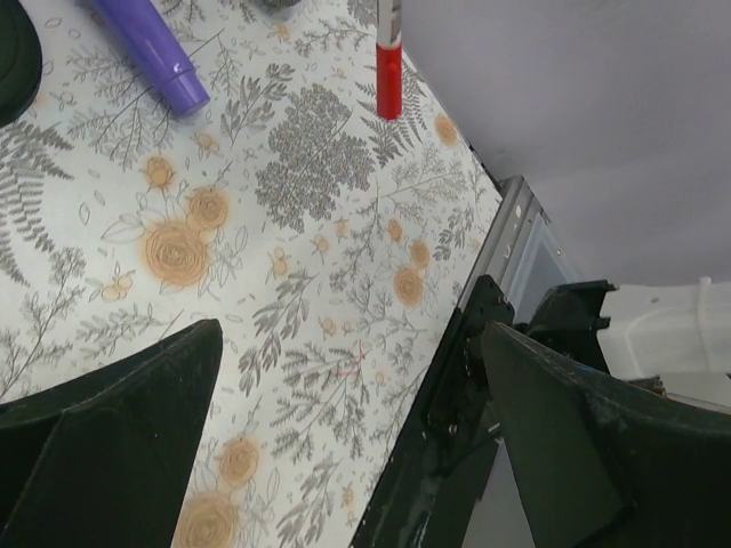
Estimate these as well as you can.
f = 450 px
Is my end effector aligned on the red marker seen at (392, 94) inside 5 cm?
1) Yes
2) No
1) Yes

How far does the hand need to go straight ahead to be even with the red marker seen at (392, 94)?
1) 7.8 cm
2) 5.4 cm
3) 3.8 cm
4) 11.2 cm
4) 11.2 cm

